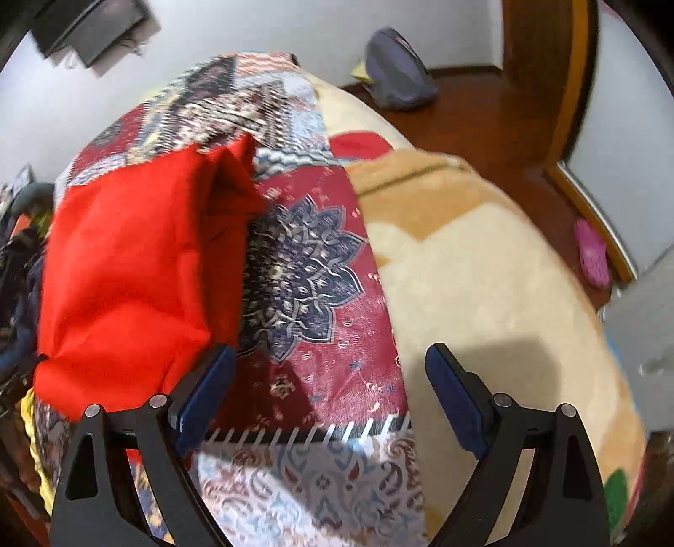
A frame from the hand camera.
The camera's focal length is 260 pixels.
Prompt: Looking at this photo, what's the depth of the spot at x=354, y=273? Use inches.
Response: 6 inches.

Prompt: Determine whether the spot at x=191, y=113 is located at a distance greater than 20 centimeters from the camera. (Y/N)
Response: Y.

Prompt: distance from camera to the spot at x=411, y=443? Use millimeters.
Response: 103 millimeters.

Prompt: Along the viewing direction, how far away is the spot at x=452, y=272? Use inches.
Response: 5 inches.

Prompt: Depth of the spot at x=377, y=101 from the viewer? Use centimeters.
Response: 106 centimeters.

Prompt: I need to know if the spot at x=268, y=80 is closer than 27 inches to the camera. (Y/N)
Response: Y.

